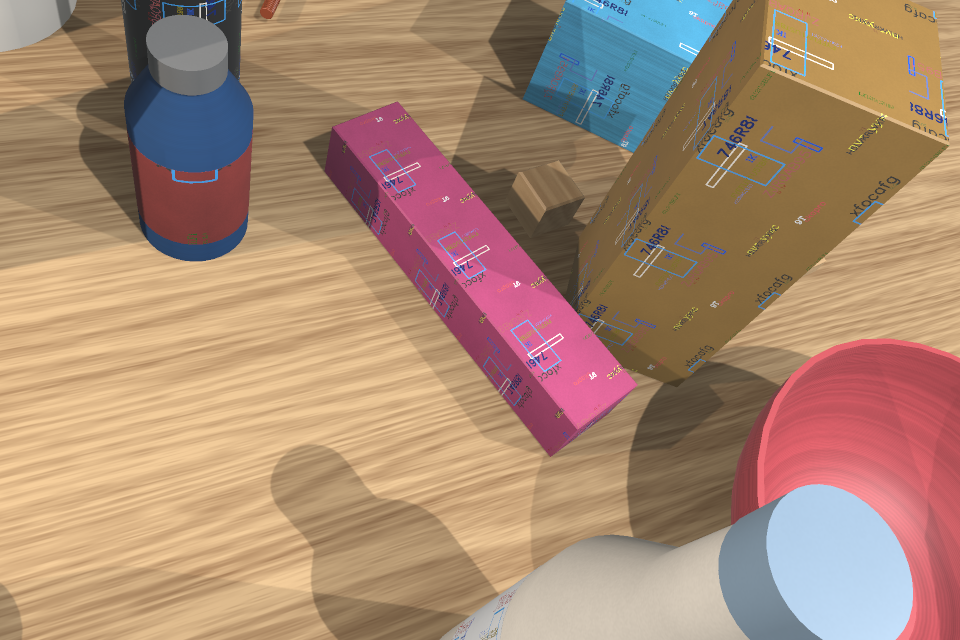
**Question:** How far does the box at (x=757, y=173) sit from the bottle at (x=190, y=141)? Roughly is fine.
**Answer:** 224mm

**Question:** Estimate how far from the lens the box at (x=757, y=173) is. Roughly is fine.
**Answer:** 308mm

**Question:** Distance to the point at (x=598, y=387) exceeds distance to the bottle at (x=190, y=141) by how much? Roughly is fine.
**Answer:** 53mm

